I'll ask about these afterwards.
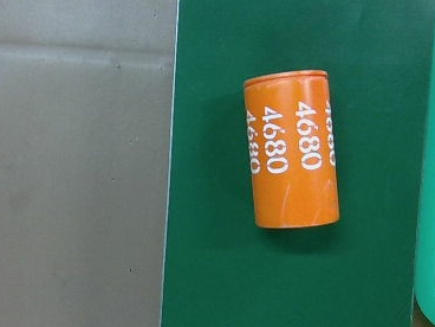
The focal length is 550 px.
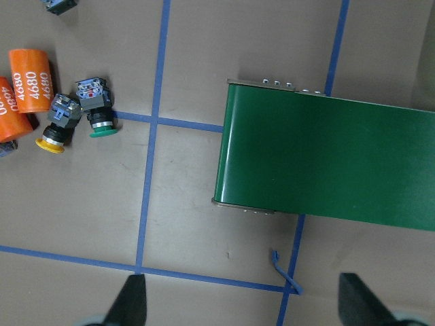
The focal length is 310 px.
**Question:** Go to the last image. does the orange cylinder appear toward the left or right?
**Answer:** left

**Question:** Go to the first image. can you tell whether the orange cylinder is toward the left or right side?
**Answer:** right

